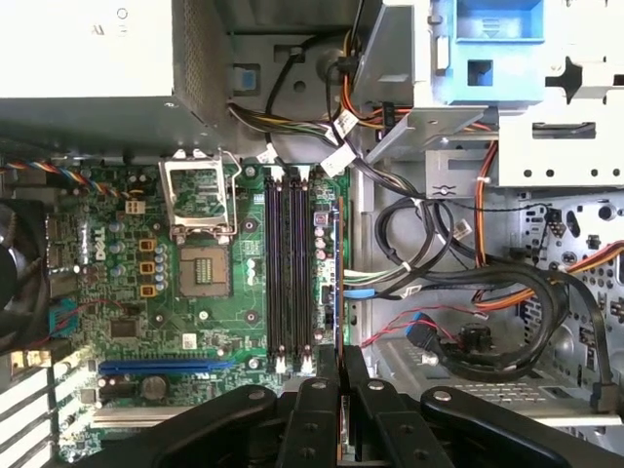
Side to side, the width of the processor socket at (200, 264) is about 4.0 centimetres.
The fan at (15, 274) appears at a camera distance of 23.4 centimetres.
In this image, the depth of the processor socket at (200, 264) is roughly 31.2 centimetres.
